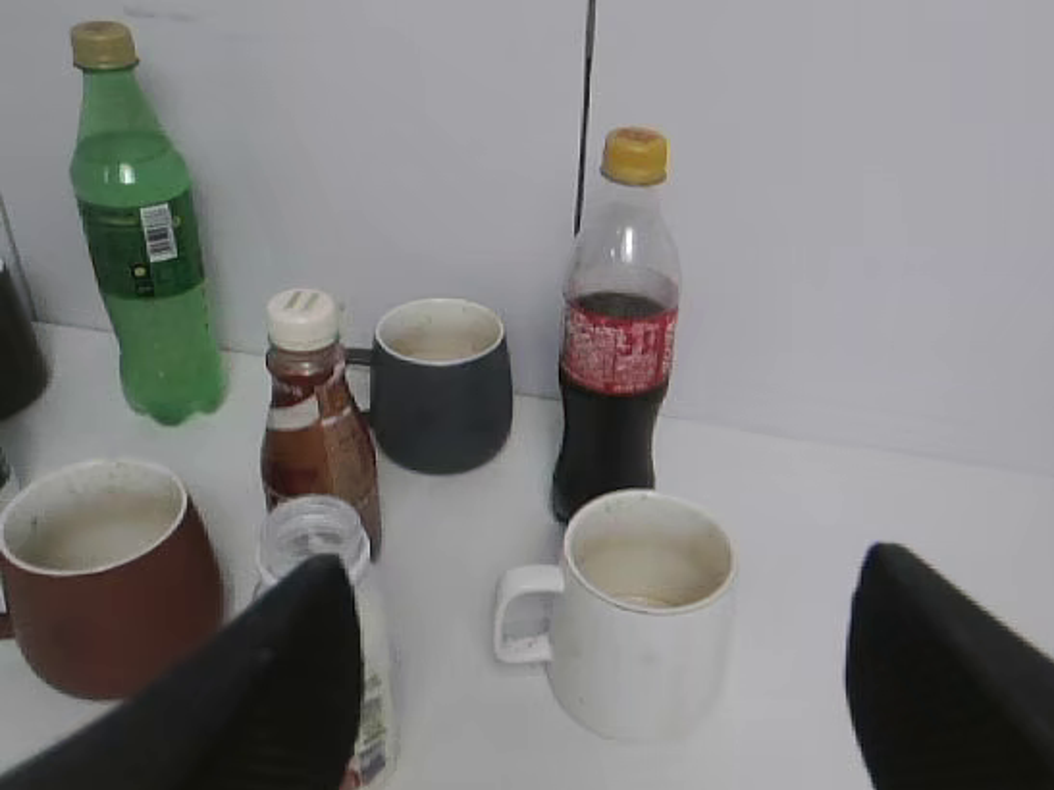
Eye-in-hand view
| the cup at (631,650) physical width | 10.6 centimetres |
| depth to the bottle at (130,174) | 51.9 centimetres |
